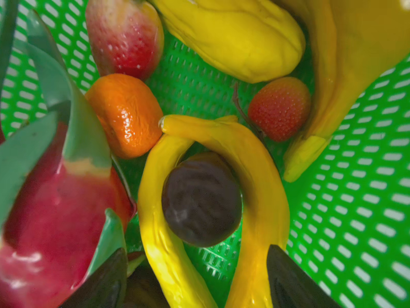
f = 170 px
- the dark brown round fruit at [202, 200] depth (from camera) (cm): 10.5
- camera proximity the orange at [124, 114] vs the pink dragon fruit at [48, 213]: pink dragon fruit
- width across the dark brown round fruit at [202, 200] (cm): 5.2
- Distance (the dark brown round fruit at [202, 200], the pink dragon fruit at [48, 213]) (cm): 8.3
